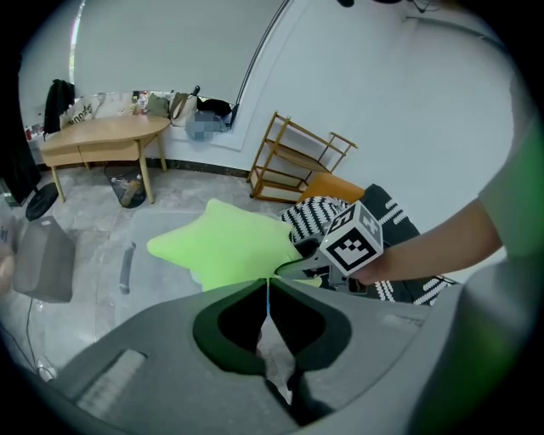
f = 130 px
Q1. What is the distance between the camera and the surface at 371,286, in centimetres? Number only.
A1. 44.7

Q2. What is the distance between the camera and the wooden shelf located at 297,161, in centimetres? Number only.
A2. 91.4

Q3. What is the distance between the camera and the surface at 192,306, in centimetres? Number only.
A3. 5.6

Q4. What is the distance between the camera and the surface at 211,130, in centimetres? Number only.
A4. 80.6

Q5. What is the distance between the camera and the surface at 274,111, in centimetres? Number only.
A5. 82.6

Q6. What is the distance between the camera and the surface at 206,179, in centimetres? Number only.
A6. 100.5

